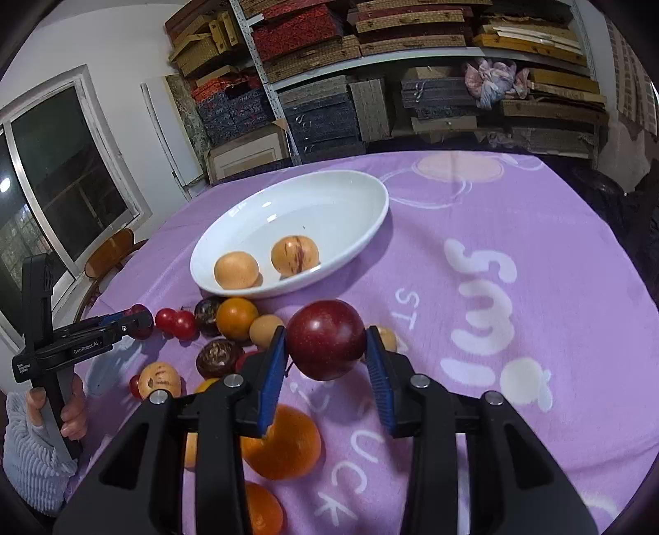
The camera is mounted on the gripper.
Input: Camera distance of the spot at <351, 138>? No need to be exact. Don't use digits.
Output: one hundred twenty-six centimetres
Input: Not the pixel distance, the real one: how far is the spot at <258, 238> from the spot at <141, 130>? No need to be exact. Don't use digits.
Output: one hundred forty-eight centimetres
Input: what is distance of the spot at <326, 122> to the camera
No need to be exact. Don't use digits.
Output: one hundred twenty-three centimetres
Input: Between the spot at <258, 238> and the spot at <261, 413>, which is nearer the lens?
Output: the spot at <261, 413>
